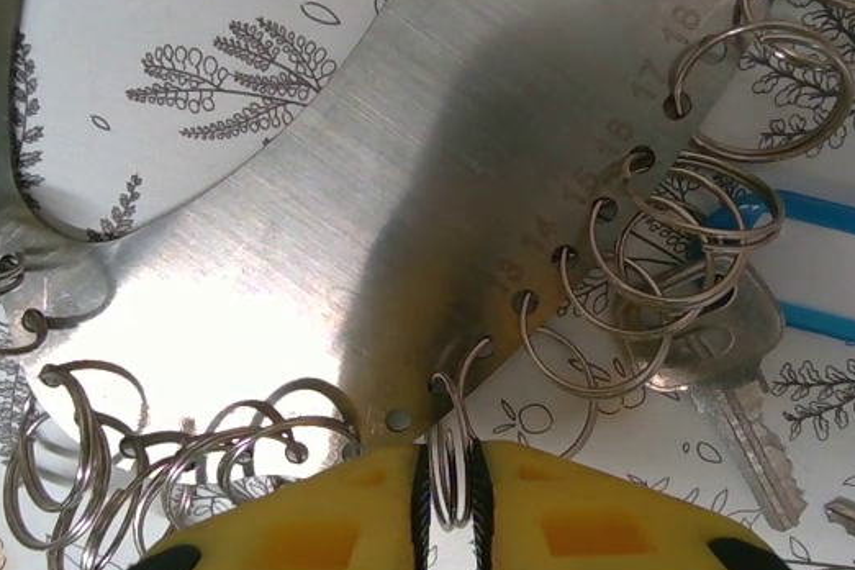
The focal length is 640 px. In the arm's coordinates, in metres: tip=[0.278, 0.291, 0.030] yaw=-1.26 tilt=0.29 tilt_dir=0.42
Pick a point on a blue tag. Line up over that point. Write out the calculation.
Blue tag: pixel (839, 264)
Spot straight below the gripper: (453, 431)
Gap right in the picture ≈ 0.063 m
Gap up in the picture ≈ 0.026 m
Picture right, in the arm's axes = (cos(yaw), sin(yaw)) = (cos(-1.26), sin(-1.26)) = (0.306, -0.952)
Picture up, in the arm's axes = (-sin(yaw), cos(yaw)) = (0.952, 0.306)
Move = gap right * picture right + gap up * picture up = 0.063 * (0.306, -0.952) + 0.026 * (0.952, 0.306) = (0.044, -0.052) m
Goal = tip + move = (0.278, 0.291) + (0.044, -0.052) = (0.322, 0.239) m
Distance to move = sqrt(0.044^2 + (-0.052)^2) = 0.068 m
Already lined up (within 0.02 m)? 0.068 >= 0.02, so no
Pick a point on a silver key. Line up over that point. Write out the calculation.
Silver key: pixel (742, 408)
Spot straight below the gripper: (453, 431)
Gap right in the picture ≈ 0.050 m
Gap up in the picture ≈ 0.001 m
Picture right, in the arm's axes = (cos(yaw), sin(yaw)) = (cos(-1.26), sin(-1.26)) = (0.306, -0.952)
Picture up, in the arm's axes = (-sin(yaw), cos(yaw)) = (0.952, 0.306)
Move = gap right * picture right + gap up * picture up = 0.050 * (0.306, -0.952) + 0.001 * (0.952, 0.306) = (0.016, -0.047) m
Goal = tip + move = (0.278, 0.291) + (0.016, -0.047) = (0.294, 0.244) m
Distance to move = sqrt(0.016^2 + (-0.047)^2) = 0.050 m
Already lined up (within 0.02 m)? 0.050 >= 0.02, so no
